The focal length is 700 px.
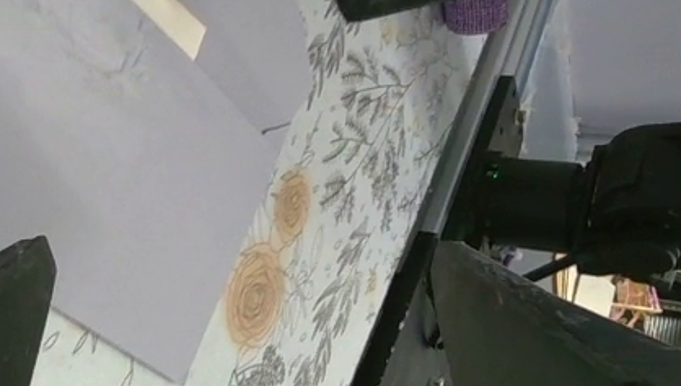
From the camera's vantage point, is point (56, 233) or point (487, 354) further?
point (56, 233)

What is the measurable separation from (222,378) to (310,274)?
0.070 meters

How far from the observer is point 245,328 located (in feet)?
0.888

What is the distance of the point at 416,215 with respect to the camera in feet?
1.393

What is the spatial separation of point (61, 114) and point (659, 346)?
148 millimetres

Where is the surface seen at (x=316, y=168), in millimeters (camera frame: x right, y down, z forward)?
(-11, -11, 309)

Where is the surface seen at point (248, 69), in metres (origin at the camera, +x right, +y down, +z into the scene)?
(-0.035, -0.046, 0.255)

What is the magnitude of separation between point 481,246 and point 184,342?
292 millimetres

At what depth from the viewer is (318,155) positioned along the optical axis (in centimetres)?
31.0

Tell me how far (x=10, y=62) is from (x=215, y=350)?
13.3cm

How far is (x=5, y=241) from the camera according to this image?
0.550 feet

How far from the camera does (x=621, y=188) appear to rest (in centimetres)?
44.0

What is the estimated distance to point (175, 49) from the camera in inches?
8.59

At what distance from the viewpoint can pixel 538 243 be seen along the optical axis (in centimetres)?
48.4

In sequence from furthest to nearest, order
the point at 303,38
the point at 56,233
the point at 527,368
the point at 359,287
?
the point at 359,287, the point at 303,38, the point at 56,233, the point at 527,368

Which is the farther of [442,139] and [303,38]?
[442,139]

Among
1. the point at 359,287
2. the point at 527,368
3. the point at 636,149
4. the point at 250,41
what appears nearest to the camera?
the point at 527,368

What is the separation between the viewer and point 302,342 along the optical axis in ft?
1.029

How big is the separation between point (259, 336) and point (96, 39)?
0.141 meters

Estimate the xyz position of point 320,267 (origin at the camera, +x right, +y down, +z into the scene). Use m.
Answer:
(-0.010, 0.034, 0.322)

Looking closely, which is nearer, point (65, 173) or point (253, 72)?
point (65, 173)

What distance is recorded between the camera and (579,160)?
86.5cm

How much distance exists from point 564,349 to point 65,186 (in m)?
0.138
